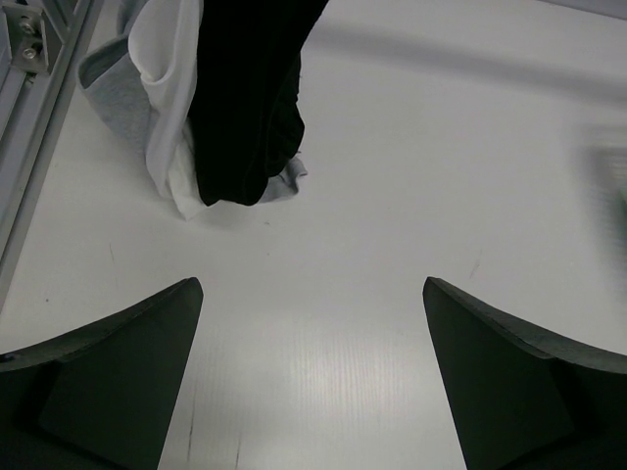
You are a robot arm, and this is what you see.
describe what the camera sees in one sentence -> Black, white and grey fabric items hang down at the upper left over a plain pale surface, with two dark gripper fingers at the bottom corners and a metal frame along the left edge.
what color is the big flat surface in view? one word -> White
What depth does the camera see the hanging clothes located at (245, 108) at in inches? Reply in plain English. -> Looks like 10.9 inches.
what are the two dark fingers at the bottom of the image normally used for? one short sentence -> They are used to grasp and hold objects.
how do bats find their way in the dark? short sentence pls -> Many bats use echolocation, listening for echoes of their own calls.
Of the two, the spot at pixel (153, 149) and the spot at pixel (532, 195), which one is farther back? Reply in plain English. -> I think the spot at pixel (532, 195).
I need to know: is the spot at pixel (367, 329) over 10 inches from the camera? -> Yes.
